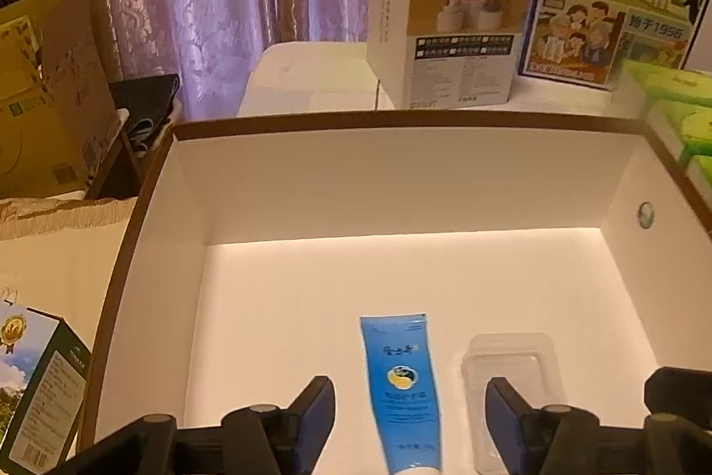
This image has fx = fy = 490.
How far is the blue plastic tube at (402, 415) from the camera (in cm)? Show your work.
Physical size ≈ 4.0 cm
Opposite edges: (374, 420), (439, 410)
Size in pixels = √((439 - 374)² + (420 - 410)²) = 66 px
Depth = focal length × physical size / size in pixels = 490 × 4.0 / 66 = 29.7 cm
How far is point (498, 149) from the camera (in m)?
0.328
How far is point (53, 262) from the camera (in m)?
0.680
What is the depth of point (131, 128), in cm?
116.1
